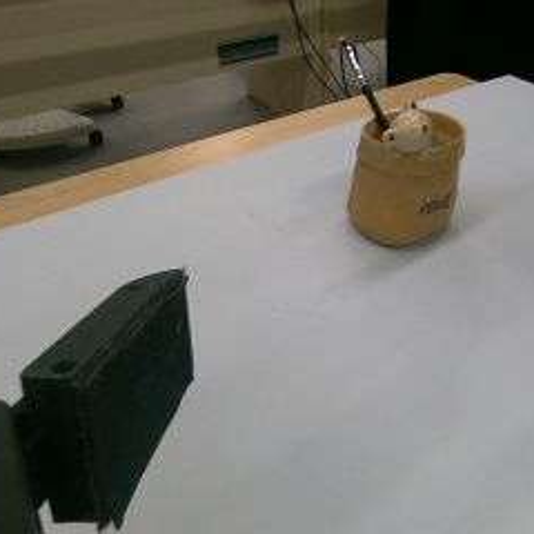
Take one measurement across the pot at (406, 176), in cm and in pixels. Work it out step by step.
True size ≈ 7.3 cm
Edge pixels: (357, 169), (456, 187)
Size in pixels = √((456 - 357)² + (187 - 169)²) = 101 px
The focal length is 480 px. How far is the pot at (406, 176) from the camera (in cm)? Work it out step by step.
Distance from the camera = focal length × true size / size in pixels = 480 × 7.3 / 101 = 34.7 cm
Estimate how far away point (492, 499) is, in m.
0.221
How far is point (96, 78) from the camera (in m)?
1.339
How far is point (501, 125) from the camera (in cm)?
53.3
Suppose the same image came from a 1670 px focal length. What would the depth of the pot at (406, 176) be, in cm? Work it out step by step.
Distance from the camera = focal length × true size / size in pixels = 1670 × 7.3 / 101 = 120.7 cm
